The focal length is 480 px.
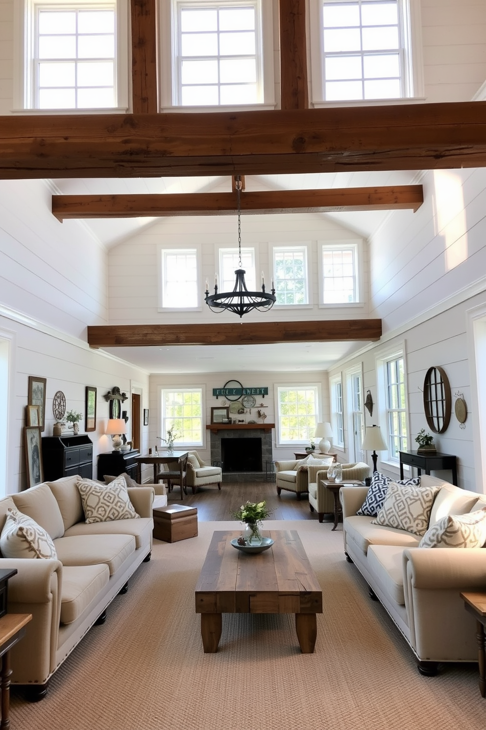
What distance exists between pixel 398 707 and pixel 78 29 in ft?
19.1

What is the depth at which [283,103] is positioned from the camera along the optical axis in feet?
9.90

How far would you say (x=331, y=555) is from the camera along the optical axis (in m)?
4.93

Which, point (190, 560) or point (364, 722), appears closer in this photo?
point (364, 722)

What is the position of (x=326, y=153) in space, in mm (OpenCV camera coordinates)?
(504, -1280, 2936)

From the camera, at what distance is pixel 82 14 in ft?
14.9

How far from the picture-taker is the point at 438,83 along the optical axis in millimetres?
4414

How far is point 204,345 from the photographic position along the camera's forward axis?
7.35 meters

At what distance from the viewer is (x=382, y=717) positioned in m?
2.28

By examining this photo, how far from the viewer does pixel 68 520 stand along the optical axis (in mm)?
4281

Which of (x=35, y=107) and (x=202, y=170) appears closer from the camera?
(x=202, y=170)

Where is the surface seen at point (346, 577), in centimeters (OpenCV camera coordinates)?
(91, 187, 427)

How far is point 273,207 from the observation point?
5.66 metres

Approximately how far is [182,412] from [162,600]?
8124 mm

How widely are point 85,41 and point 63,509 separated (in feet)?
14.3

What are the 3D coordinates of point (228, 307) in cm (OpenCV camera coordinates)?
(-14, -54, 452)

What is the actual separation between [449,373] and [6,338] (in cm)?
414

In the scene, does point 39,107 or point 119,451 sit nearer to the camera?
point 39,107

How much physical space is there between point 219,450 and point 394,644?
863 centimetres

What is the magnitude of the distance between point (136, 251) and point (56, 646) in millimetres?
6225

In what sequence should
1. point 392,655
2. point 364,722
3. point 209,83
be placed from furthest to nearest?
point 209,83 → point 392,655 → point 364,722

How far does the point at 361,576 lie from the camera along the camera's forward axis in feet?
14.0

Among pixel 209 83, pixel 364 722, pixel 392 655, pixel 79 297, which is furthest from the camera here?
pixel 79 297
